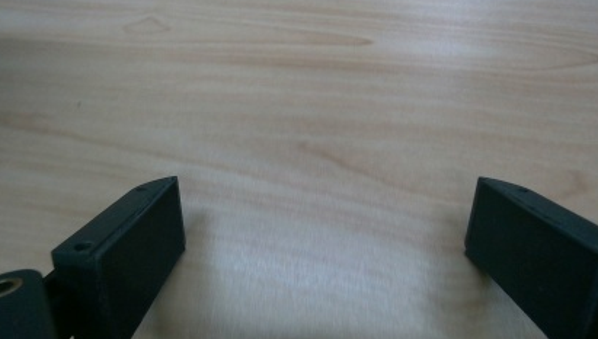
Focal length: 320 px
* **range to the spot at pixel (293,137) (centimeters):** 11.8
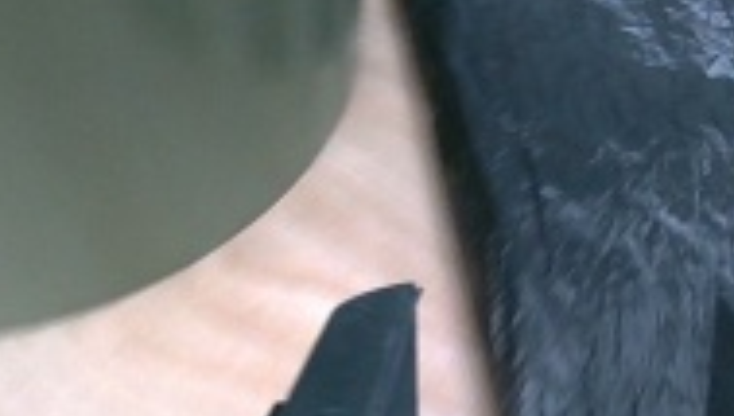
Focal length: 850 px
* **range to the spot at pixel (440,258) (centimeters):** 17.1
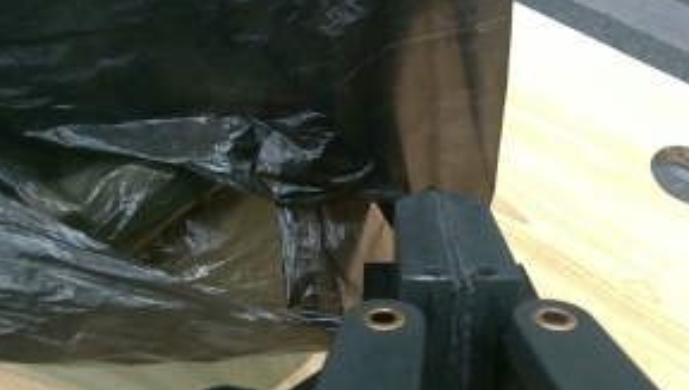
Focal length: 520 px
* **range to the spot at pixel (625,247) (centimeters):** 29.5
